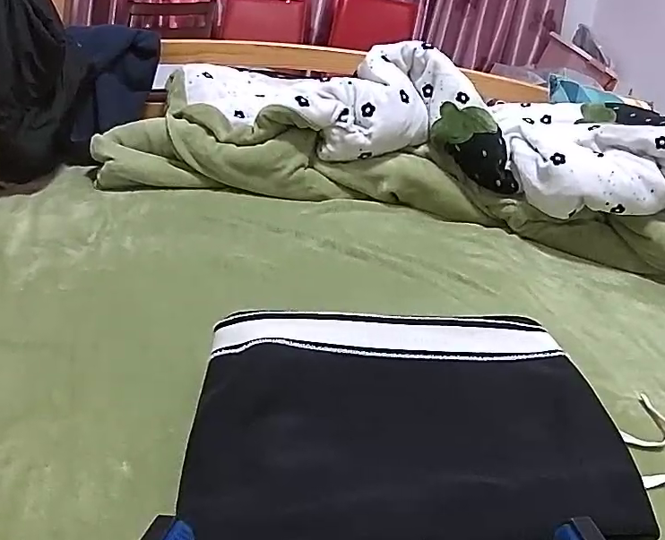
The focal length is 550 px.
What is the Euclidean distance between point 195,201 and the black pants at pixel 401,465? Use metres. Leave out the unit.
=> 0.672
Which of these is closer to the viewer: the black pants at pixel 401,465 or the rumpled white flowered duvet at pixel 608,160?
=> black pants
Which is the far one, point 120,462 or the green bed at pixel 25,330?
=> green bed at pixel 25,330
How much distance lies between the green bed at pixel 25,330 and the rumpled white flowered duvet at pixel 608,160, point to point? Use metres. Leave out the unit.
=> 0.909
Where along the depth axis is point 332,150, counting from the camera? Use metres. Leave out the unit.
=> 0.980
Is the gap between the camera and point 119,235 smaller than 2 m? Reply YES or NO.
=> YES
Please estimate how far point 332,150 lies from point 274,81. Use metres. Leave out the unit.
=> 0.301
